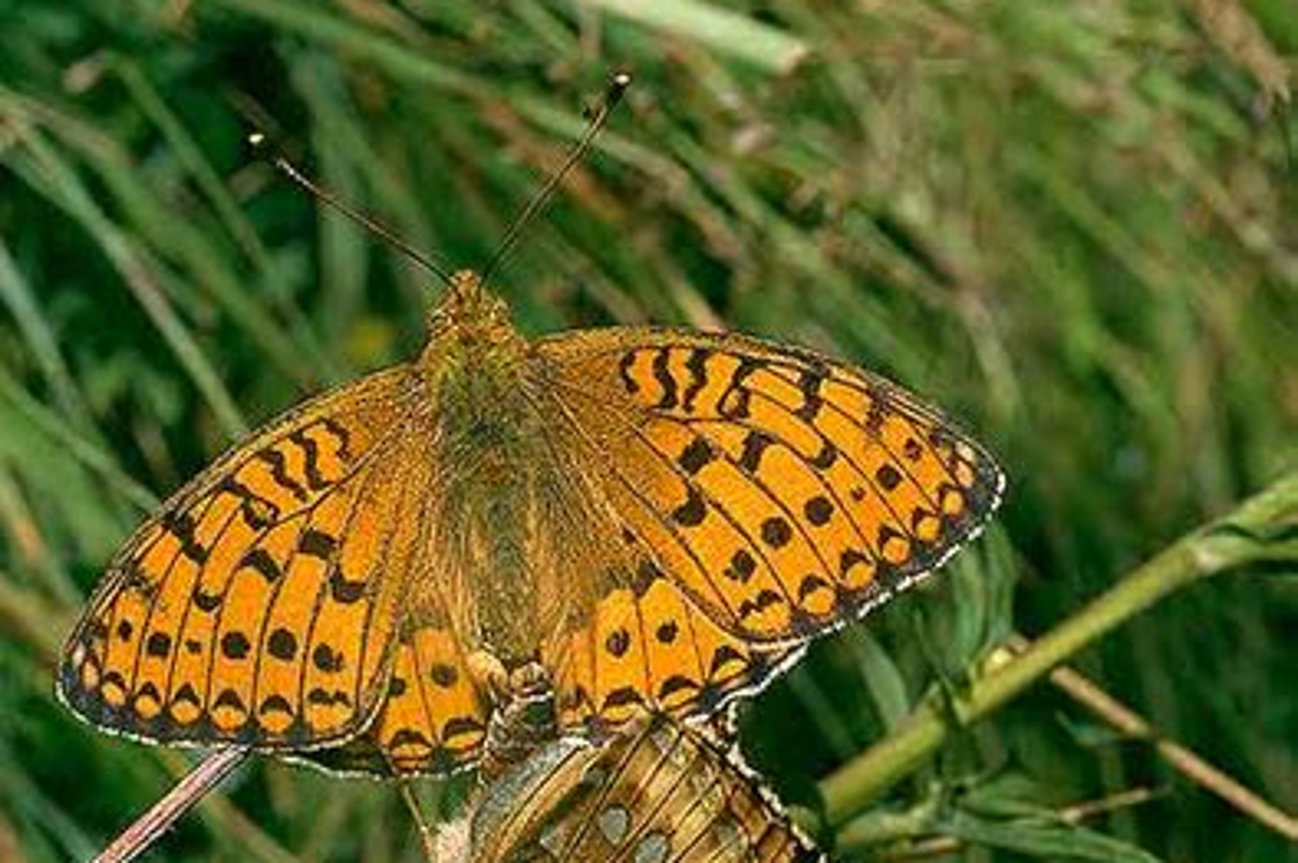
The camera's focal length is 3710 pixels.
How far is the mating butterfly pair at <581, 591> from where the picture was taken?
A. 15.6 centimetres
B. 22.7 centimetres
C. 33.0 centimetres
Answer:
B
